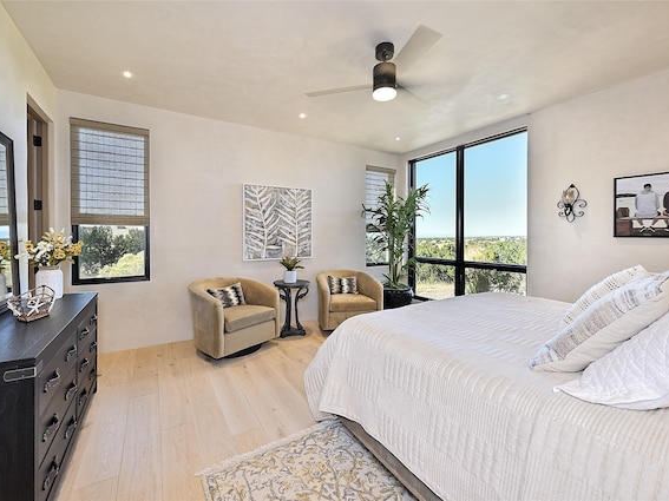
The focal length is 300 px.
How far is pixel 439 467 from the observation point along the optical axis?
1298mm

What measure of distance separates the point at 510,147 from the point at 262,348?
406 cm

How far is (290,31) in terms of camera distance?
215 cm

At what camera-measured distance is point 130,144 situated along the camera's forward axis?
3.36m

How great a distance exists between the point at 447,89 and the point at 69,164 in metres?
3.94

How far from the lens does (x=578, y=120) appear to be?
3248 millimetres

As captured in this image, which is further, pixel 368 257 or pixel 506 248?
pixel 368 257

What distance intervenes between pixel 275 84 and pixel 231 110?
34.0 inches

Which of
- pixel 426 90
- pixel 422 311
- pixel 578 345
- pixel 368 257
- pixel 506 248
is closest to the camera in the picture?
pixel 578 345

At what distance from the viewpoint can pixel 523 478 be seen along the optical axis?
1032 mm

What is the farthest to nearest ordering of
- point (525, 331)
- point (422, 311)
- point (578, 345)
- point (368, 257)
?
1. point (368, 257)
2. point (422, 311)
3. point (525, 331)
4. point (578, 345)

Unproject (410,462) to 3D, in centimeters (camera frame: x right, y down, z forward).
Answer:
(35, 99, 143)

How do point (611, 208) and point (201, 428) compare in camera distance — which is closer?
point (201, 428)

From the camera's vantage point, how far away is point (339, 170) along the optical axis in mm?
4820

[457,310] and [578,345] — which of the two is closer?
[578,345]

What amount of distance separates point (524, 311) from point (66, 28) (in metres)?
3.88

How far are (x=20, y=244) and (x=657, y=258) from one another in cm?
509

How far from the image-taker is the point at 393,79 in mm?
2240

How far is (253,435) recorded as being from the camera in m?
2.01

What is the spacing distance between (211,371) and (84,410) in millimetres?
1026

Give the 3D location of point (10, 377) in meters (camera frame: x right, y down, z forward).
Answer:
(-1.22, 0.48, 1.11)

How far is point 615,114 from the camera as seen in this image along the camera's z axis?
300 cm

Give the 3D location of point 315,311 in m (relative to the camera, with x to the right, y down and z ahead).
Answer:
(-0.30, 0.95, 4.70)
